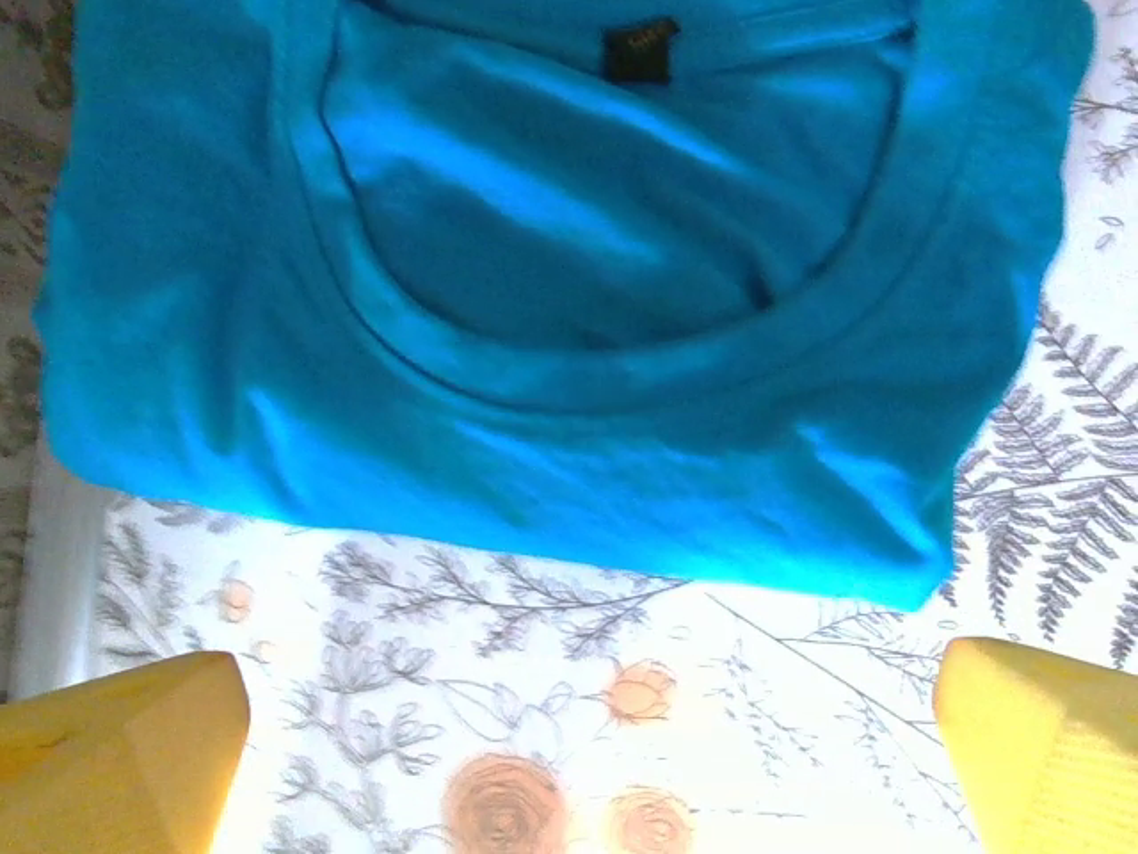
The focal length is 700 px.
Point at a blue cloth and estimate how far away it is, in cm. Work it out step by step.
Pixel: (397, 274)
Endpoints: (62, 182), (1035, 310)
Size in pixels = √((1035 - 62)² + (310 - 182)²) = 981 px
True size ≈ 23.8 cm
Depth = focal length × true size / size in pixels = 700 × 23.8 / 981 = 17.0 cm
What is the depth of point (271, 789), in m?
0.214
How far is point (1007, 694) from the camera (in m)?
0.079
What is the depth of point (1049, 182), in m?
0.155
